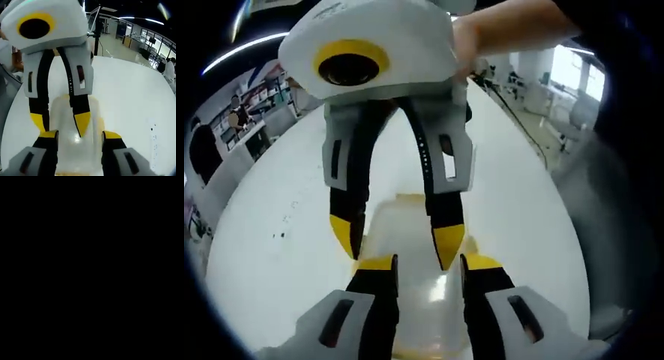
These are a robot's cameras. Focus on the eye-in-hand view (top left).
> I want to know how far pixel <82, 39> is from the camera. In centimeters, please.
6.7 cm
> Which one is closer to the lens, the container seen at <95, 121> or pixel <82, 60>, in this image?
Pixel <82, 60>
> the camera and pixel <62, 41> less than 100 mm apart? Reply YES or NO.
YES
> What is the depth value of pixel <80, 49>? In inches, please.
3.1 in
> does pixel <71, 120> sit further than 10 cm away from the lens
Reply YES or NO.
YES
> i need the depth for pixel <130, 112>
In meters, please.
0.240 m
